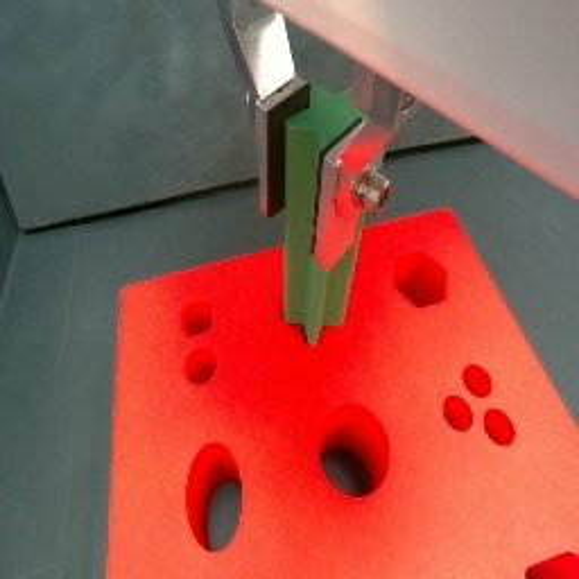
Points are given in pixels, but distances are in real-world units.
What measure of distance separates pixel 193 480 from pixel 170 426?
2.4 centimetres

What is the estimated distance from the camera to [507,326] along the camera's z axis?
0.208 meters

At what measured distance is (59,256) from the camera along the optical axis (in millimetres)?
314

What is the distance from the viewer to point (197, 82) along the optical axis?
32.2 cm

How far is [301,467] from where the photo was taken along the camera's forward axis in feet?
0.573

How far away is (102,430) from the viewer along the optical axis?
0.238m

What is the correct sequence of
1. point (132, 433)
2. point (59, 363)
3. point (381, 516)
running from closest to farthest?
1. point (381, 516)
2. point (132, 433)
3. point (59, 363)

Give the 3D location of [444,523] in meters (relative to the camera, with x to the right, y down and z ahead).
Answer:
(0.074, 0.080, 0.161)

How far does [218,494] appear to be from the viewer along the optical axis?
0.214m

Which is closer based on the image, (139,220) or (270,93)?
(270,93)

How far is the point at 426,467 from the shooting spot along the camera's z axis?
0.567ft

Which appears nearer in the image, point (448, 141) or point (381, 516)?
point (381, 516)

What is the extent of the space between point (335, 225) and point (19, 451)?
0.784 feet

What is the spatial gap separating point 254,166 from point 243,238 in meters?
0.061

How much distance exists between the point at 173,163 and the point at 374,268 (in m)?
0.206

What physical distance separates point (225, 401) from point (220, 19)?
10.33 inches

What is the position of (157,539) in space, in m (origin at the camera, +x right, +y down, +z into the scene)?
(-0.058, 0.085, 0.161)

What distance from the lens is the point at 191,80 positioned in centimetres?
32.1

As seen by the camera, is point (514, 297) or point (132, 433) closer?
point (132, 433)

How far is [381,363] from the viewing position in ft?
0.655

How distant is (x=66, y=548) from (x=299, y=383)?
155mm

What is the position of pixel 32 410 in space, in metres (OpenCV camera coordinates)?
(-0.176, 0.063, 0.246)

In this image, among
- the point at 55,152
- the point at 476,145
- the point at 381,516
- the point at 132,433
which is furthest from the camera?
the point at 476,145
